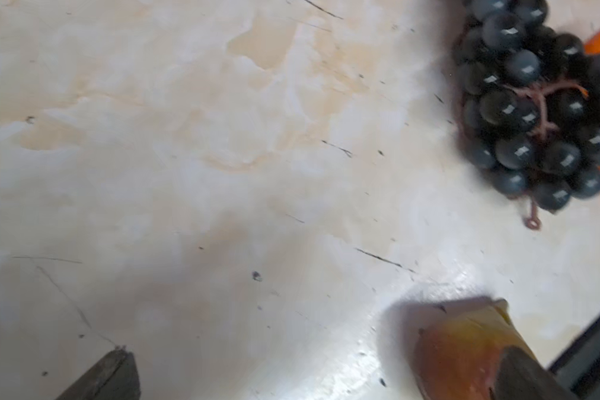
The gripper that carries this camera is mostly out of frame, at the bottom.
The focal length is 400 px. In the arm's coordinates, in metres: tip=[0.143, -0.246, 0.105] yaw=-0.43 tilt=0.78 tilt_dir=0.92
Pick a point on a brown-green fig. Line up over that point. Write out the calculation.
Brown-green fig: pixel (460, 345)
Going straight down, the gripper lands at: (266, 326)
Error right in the image: about 0.076 m
Error up in the image: about -0.006 m
Image right, in the arm's axes = (cos(yaw), sin(yaw)) = (cos(-0.43), sin(-0.43)) = (0.909, -0.417)
Image up, in the arm's axes = (-sin(yaw), cos(yaw)) = (0.417, 0.909)
Move = error right * image right + error up * image up = 0.076 * (0.909, -0.417) + (-0.006) * (0.417, 0.909) = (0.067, -0.037) m
Target = tip + move = (0.143, -0.246) + (0.067, -0.037) = (0.210, -0.283) m
Distance to move = sqrt(0.067^2 + (-0.037)^2) = 0.077 m
Lined up before moving (within 0.02 m)? 0.077 >= 0.02, so no
